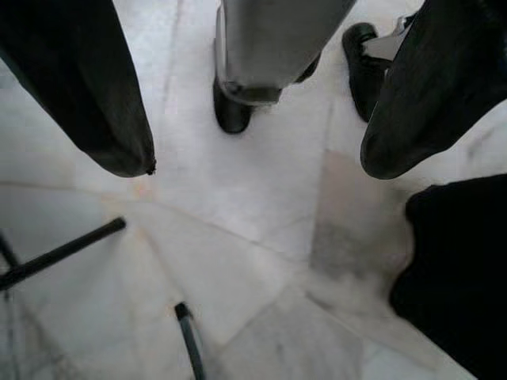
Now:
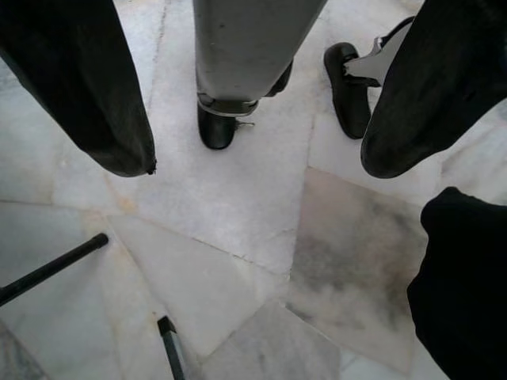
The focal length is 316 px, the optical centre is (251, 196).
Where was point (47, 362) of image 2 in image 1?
[66, 346]
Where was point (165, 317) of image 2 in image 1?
[183, 303]
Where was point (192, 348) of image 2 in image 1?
[208, 336]
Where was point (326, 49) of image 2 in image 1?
[345, 30]
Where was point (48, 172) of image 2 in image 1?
[68, 157]
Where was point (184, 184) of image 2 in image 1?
[201, 168]
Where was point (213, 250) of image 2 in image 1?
[230, 236]
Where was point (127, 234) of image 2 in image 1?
[144, 219]
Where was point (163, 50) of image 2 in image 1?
[180, 35]
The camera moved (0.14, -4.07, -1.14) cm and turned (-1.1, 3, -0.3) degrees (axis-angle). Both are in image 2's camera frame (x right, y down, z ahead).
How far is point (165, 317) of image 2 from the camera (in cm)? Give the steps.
Same point in image 1: (183, 303)
Lens distortion: small
Corrected for the turn = (183, 303) rotated by (1.1, -3, 0.3) degrees = (165, 297)
Disparity in y = 297 - 317 = -20 px
Pixels from centre = 297 - 196 = 101 px
Depth = (focal length * move down - pixels from centre * move ahead) / disparity = (316 * (-4.07) - 101 * (-1.14)) / (-20) = (-1286.12 - (-115.14)) / (-20) = -1170.98 / (-20) = 58.5 cm
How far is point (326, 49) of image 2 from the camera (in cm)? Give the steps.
Same point in image 1: (345, 30)
Lens distortion: small
Corrected for the turn = (345, 30) rotated by (1.1, -3, 0.3) degrees = (329, 25)
Disparity in y = 25 - 49 = -24 px
Pixels from centre = 25 - 196 = -171 px
Depth = (focal length * move down - pixels from centre * move ahead) / disparity = (316 * (-4.07) - (-171) * (-1.14)) / (-24) = (-1286.12 - 194.94) / (-24) = -1481.06 / (-24) = 61.7 cm
